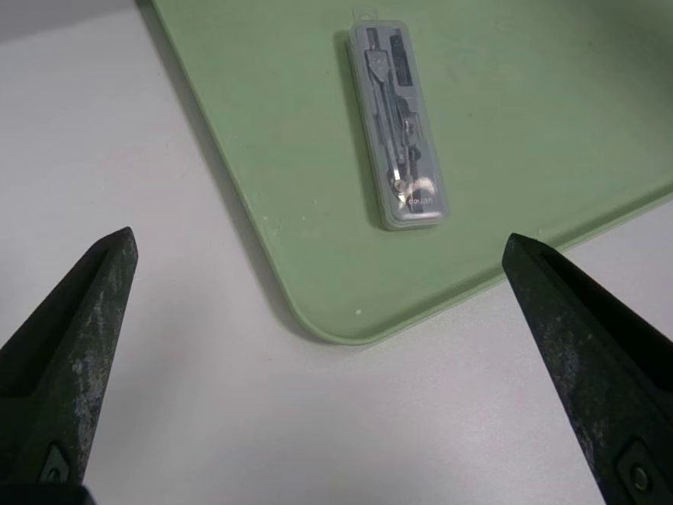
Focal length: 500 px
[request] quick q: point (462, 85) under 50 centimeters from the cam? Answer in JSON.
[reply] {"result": true}
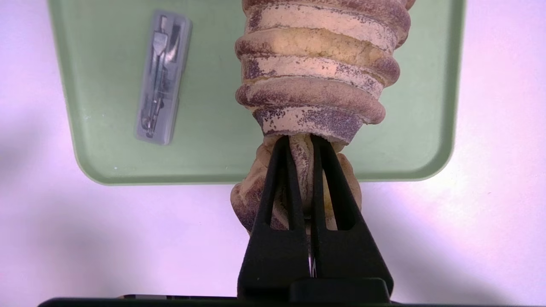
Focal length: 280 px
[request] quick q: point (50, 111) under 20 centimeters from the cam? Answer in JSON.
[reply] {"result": false}
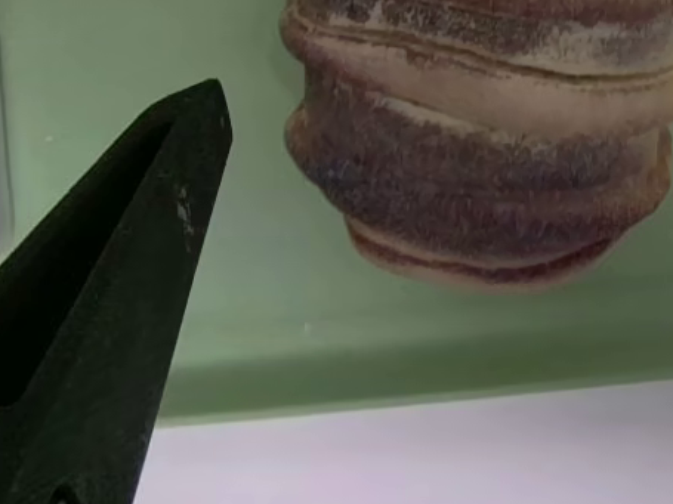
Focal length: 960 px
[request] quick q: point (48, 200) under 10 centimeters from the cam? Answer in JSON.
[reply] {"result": false}
